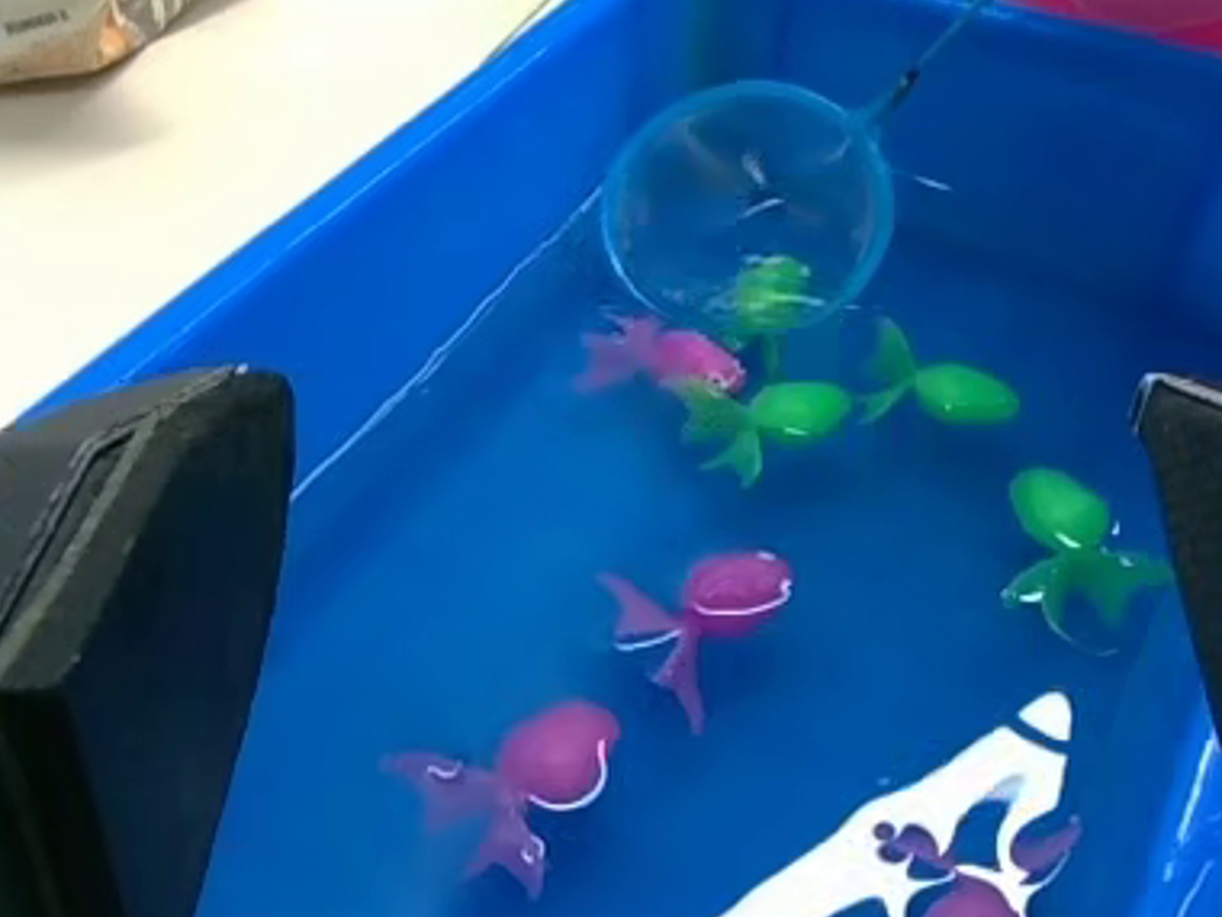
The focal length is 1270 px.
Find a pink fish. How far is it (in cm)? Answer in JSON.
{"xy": [738, 593], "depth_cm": 24.9}
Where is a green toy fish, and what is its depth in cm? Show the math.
Pixel: (1066, 516)
Endpoints: (1013, 510), (1120, 617)
Size in pixels = √((1120 − 1013)² + (617 − 510)²) = 151 px
True size ≈ 3.1 cm
Distance from the camera = focal length × true size / size in pixels = 1270 × 3.1 / 151 = 26.1 cm
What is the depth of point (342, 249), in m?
0.251
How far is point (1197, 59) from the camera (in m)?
0.290
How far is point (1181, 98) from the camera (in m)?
0.296
